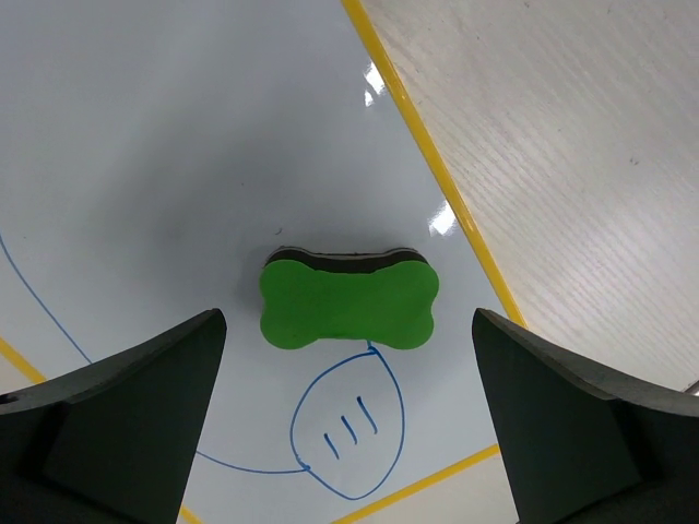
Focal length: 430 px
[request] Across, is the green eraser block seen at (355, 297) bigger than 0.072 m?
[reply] No.
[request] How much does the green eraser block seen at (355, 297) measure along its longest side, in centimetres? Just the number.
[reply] 7.0
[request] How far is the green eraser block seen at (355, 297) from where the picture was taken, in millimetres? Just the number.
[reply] 177
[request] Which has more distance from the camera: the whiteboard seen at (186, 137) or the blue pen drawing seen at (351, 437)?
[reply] blue pen drawing
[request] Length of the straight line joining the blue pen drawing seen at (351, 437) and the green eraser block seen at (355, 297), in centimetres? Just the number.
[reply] 9.0
